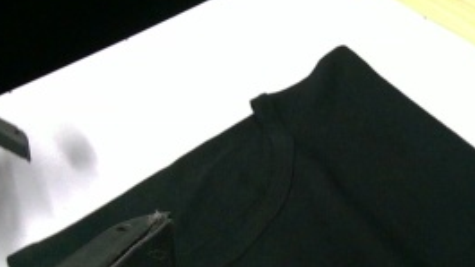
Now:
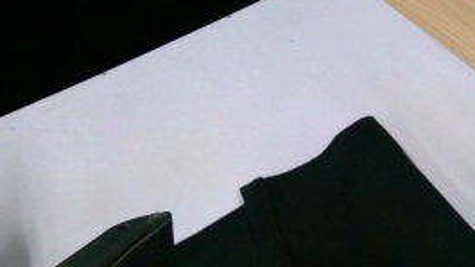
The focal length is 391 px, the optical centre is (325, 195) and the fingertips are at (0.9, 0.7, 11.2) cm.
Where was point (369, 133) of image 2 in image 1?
[346, 59]
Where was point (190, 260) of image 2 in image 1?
[218, 150]
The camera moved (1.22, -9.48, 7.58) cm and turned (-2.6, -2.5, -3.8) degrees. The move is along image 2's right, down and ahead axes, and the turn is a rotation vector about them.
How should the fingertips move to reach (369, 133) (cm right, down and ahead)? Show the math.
Match in image 1: (346, 59)
Lens distortion: small
With the camera's turn undone = (346, 59) rotated by (2.6, 2.5, 3.8) degrees = (373, 41)
Parallax in y = 41 - 133 = -92 px
Pixels from centre = 41 - 195 = -154 px
Depth = (focal length * move down - pixels from centre * move ahead) / parallax = (391 * (-9.48) - (-154) * 7.58) / (-92) = (-3706.68 - (-1167.32)) / (-92) = -2539.36 / (-92) = 27.6 cm
Right of the camera = (x - centre x) * depth / focal length = (369 - 325) * 27.6 / 391 = 3.1 cm
Down from the camera = (y - centre y) * depth / focal length = (133 - 195) * 27.6 / 391 = -4.4 cm
From the fingertips = (right, down, depth) - fingertips = (3.1, -4.4, 27.6) - (0.9, 0.7, 11.2) = (2.2, -5.1, 16.4) cm
Between the fingers? no
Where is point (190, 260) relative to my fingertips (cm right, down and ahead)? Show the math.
Match in image 1: (218, 150)
Lens distortion: small
With the camera's turn undone = (218, 150) rotated by (2.6, 2.5, 3.8) degrees = (239, 126)
Parallax in y = 126 - 260 = -134 px
Pixels from centre = 126 - 195 = -69 px
Depth = (focal length * move down - pixels from centre * move ahead) / parallax = (391 * (-9.48) - (-69) * 7.58) / (-134) = (-3706.68 - (-523.02)) / (-134) = -3183.66 / (-134) = 23.8 cm
Right of the camera = (x - centre x) * depth / focal length = (190 - 325) * 23.8 / 391 = -8.2 cm
Down from the camera = (y - centre y) * depth / focal length = (260 - 195) * 23.8 / 391 = 4.0 cm
From the fingertips = (right, down, depth) - fingertips = (-8.2, 4.0, 23.8) - (0.9, 0.7, 11.2) = (-9.1, 3.3, 12.6) cm
Between the fingers? no
